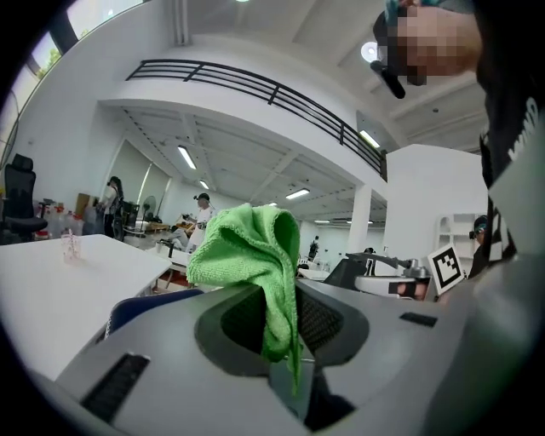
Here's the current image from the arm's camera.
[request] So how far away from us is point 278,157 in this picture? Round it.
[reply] About 105 inches.
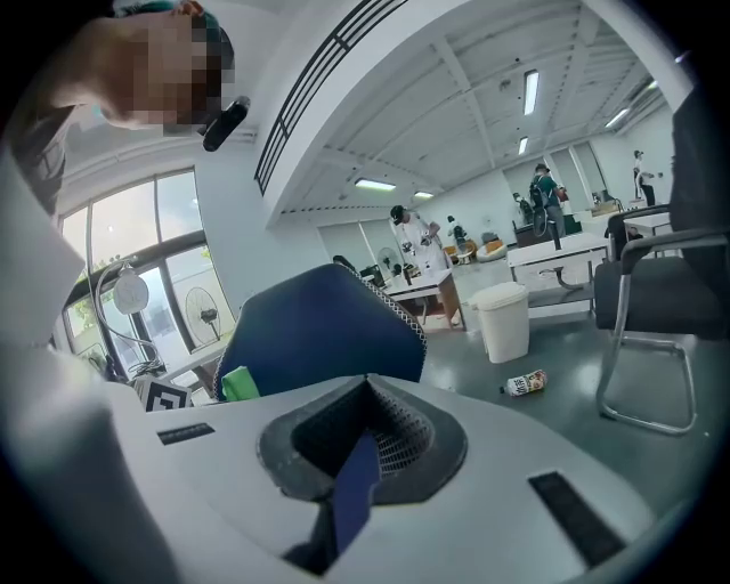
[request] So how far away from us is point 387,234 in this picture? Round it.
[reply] About 233 inches.
